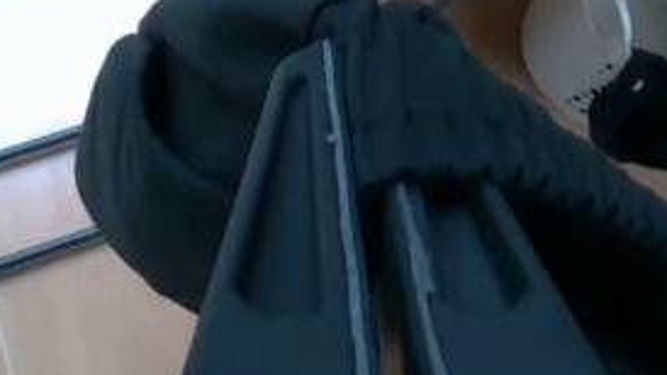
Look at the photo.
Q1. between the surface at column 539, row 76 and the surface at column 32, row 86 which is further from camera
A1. The surface at column 539, row 76.

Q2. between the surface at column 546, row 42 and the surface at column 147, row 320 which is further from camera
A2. The surface at column 546, row 42.

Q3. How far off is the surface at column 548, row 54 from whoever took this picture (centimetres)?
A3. 138 centimetres.

